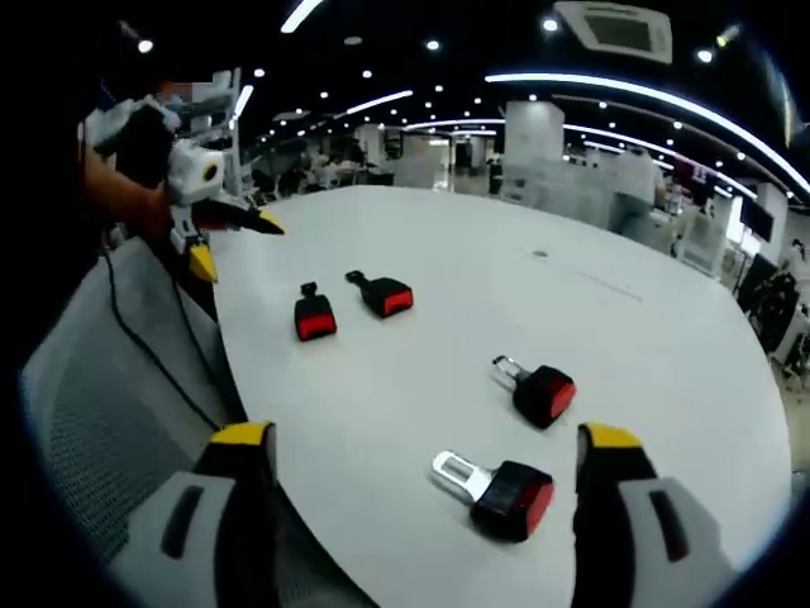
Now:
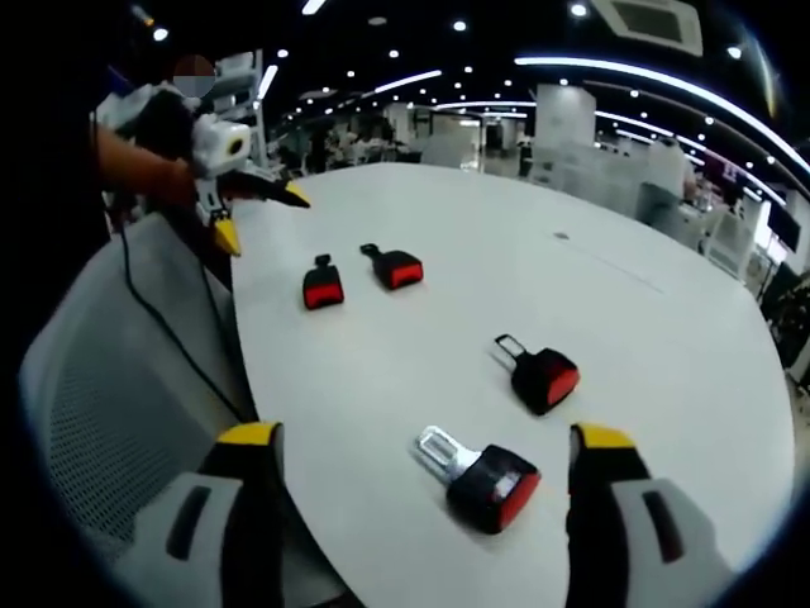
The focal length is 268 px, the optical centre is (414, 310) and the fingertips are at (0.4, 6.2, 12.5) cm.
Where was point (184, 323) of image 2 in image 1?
[165, 351]
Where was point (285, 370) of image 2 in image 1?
[285, 405]
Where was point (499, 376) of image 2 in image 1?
[500, 396]
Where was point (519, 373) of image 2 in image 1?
[520, 391]
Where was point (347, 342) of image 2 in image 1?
[346, 373]
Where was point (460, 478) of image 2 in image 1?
[483, 496]
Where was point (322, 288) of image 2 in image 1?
[314, 318]
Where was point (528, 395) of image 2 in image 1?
[530, 411]
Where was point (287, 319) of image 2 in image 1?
[282, 352]
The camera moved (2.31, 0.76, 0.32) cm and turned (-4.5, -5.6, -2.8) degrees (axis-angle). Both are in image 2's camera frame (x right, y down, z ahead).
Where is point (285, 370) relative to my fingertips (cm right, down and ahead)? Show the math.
In image 1: (285, 405)
Lens distortion: too large to triangulate
Depth by eye: about 23.5 cm
Right of the camera: about -12.5 cm
Down from the camera: about 5.8 cm
Offset = (right, down, depth) - fingertips = (-12.5, 5.8, 23.5) - (0.4, 6.2, 12.5) = (-12.9, -0.4, 11.0) cm
Is that point where the fingertips would close? no
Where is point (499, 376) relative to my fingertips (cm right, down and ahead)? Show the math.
In image 1: (500, 396)
Lens distortion: small
Corrected for the turn = (500, 396) rotated by (4.5, 5.6, 2.8) degrees = (524, 381)
Disparity in x = 524 - 499 = 25 px
Pixels from centre = 524 - 414 = 110 px
Depth = (focal length * move right - pixels from centre * move ahead) / disparity = (268 * 2.31 - 110 * 0.32) / 25 = (619.08 - 35.2) / 25 = 583.88 / 25 = 23.4 cm
Right of the camera: about 7.9 cm
Down from the camera: about 6.1 cm
Offset = (right, down, depth) - fingertips = (7.9, 6.1, 23.4) - (0.4, 6.2, 12.5) = (7.5, -0.1, 10.9) cm
Is that point where the fingertips would close? no
